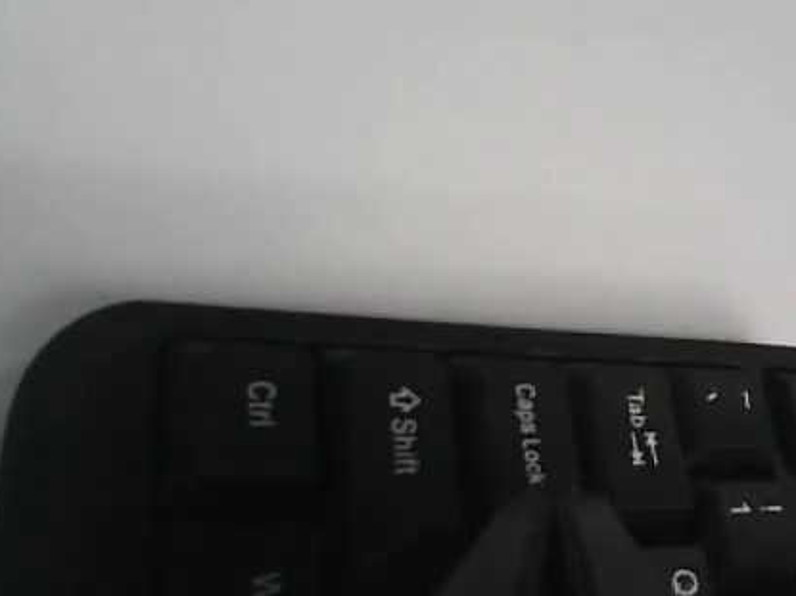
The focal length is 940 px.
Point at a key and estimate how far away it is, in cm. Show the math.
Pixel: (240, 397)
Edges: (240, 342), (240, 503)
Size in pixels = 503 - 342 = 161 px
Actual size: about 2.1 cm
Distance from the camera = focal length * actual size / size in pixels = 940 * 2.1 / 161 = 12.3 cm
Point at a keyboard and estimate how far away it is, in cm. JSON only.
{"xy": [240, 493], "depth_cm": 11.6}
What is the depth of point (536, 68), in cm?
19.9
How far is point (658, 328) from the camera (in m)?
0.185
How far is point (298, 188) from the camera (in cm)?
15.9
